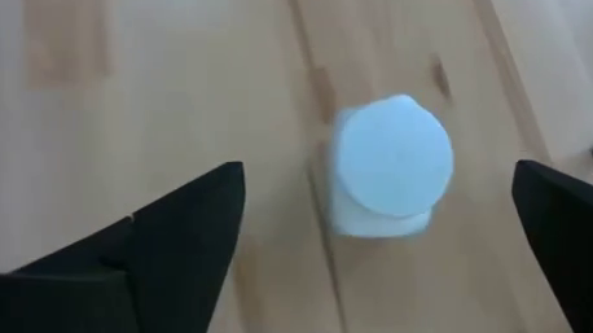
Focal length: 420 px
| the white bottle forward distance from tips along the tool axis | 2.3 cm |
